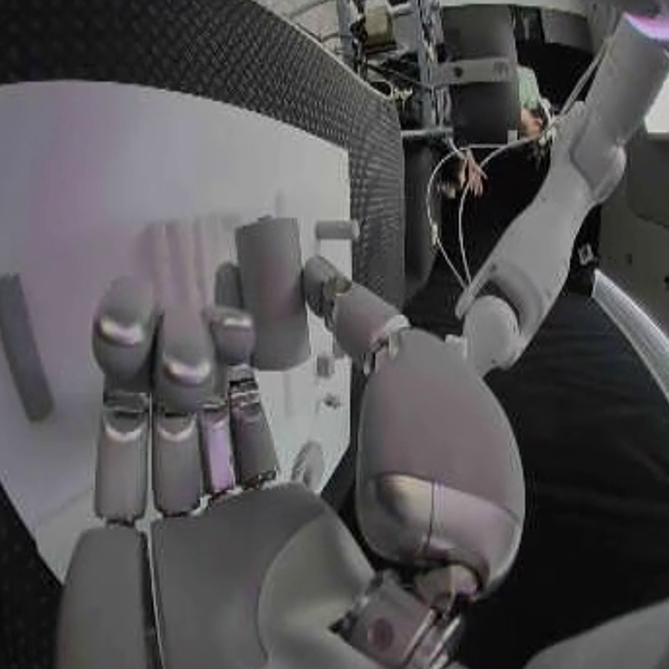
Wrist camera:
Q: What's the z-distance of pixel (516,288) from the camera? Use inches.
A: 13.4 inches
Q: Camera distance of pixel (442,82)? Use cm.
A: 86.1 centimetres
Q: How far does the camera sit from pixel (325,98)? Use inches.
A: 10.3 inches
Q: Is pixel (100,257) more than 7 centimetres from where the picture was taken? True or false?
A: True
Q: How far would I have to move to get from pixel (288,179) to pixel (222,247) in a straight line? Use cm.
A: 9.1 centimetres
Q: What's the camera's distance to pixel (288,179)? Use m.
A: 0.215 metres
